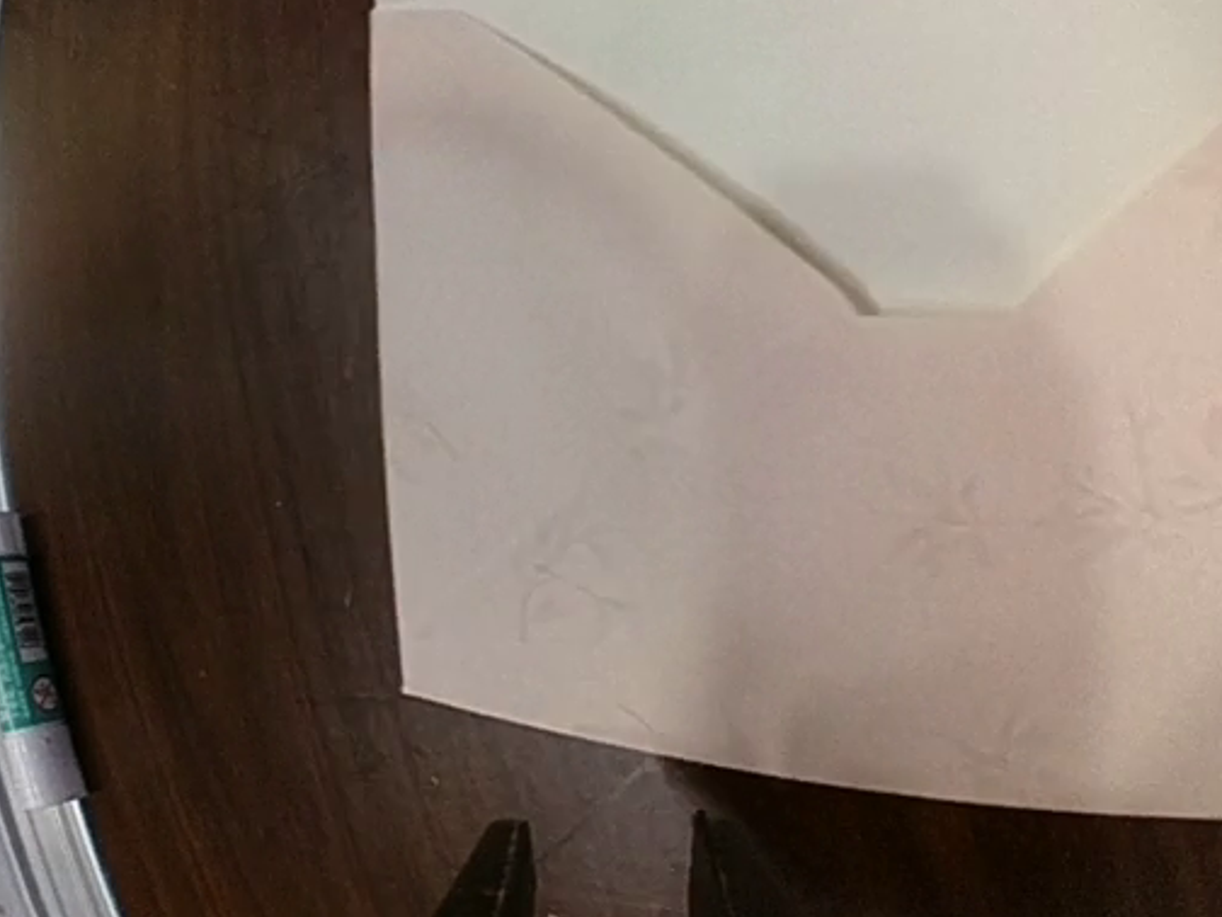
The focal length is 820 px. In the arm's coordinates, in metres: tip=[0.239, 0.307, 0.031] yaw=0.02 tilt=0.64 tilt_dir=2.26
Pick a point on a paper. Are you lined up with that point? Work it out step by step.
Paper: pixel (939, 64)
Where the gripper would land, going straight down: (672, 800)
Gap right in the picture ≈ 0.043 m
Gap up in the picture ≈ 0.101 m
Picture right, in the arm's axes = (cos(yaw), sin(yaw)) = (cos(0.02), sin(0.02)) = (1.000, 0.020)
Picture up, in the arm's axes = (-sin(yaw), cos(yaw)) = (-0.020, 1.000)
Move = gap right × picture right + gap up × picture up = 0.043 × (1.000, 0.020) + 0.101 × (-0.020, 1.000) = (0.041, 0.102) m
Target = tip + move = (0.239, 0.307) + (0.041, 0.102) = (0.280, 0.409) m
Distance to move = √(0.041² + 0.102²) = 0.110 m
Lined up (within 0.02 m)? 0.110 ≥ 0.02, so no
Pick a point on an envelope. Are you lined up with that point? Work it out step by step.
Envelope: pixel (718, 117)
Where the gripper would land, going straight down: (672, 800)
Gap right in the picture ≈ 0.011 m
Gap up in the picture ≈ 0.098 m
Picture right, in the arm's axes = (cos(yaw), sin(yaw)) = (cos(0.02), sin(0.02)) = (1.000, 0.020)
Picture up, in the arm's axes = (-sin(yaw), cos(yaw)) = (-0.020, 1.000)
Move = gap right × picture right + gap up × picture up = 0.011 × (1.000, 0.020) + 0.098 × (-0.020, 1.000) = (0.009, 0.098) m
Target = tip + move = (0.239, 0.307) + (0.009, 0.098) = (0.248, 0.405) m
Distance to move = √(0.009² + 0.098²) = 0.098 m
Lined up (within 0.02 m)? 0.098 ≥ 0.02, so no
